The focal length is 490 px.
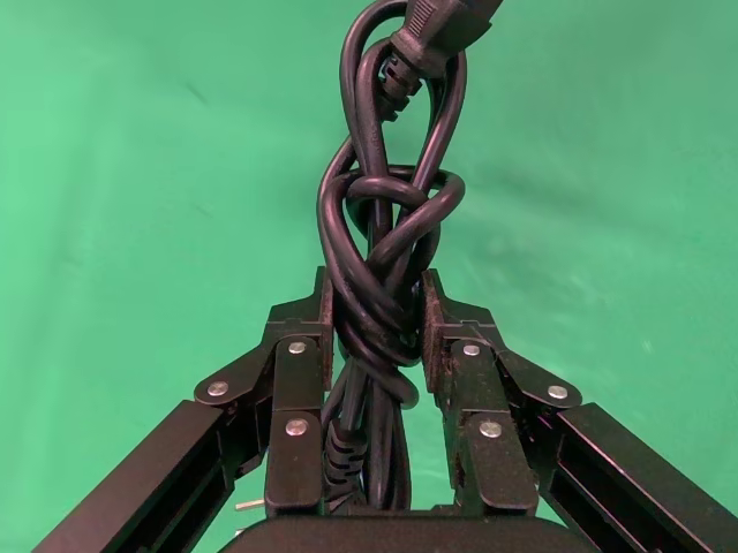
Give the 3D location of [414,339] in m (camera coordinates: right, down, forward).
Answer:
(0.013, 0.019, 0.148)

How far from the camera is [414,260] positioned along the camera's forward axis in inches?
5.74

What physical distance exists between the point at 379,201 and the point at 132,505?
9.5 cm

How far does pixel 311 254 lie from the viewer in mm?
263

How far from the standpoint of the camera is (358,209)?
0.475 ft

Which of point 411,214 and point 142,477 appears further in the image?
point 411,214

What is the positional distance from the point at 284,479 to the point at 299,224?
0.612 feet

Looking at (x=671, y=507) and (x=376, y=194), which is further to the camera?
(x=376, y=194)

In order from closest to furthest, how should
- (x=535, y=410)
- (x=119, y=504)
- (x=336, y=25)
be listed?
(x=119, y=504) < (x=535, y=410) < (x=336, y=25)

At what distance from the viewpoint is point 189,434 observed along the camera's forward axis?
3.61 inches

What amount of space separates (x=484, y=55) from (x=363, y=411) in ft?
0.612

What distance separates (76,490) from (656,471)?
34.0 cm

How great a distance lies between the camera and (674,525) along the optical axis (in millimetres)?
83

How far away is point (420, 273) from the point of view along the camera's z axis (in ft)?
0.487

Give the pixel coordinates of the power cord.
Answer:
(383, 288)

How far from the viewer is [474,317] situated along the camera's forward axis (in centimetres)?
13.6

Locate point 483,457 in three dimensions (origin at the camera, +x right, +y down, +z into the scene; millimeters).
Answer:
(20, 32, 89)

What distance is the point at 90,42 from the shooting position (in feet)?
0.737
